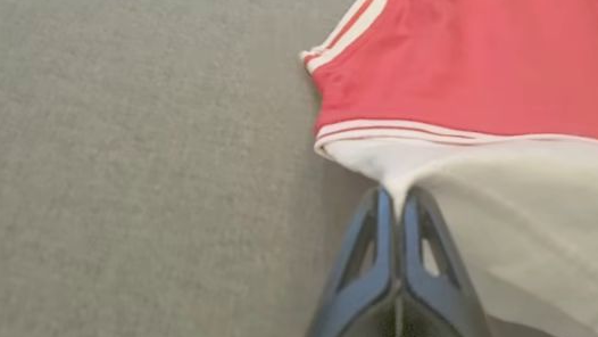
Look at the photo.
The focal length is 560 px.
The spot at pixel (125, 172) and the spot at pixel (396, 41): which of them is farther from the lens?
spot at pixel (396, 41)
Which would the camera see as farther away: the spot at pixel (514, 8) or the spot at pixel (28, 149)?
spot at pixel (514, 8)
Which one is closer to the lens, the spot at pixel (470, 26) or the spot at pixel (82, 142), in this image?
spot at pixel (82, 142)
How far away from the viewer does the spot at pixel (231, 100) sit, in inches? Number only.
10.0
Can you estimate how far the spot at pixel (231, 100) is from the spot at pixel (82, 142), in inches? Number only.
2.4
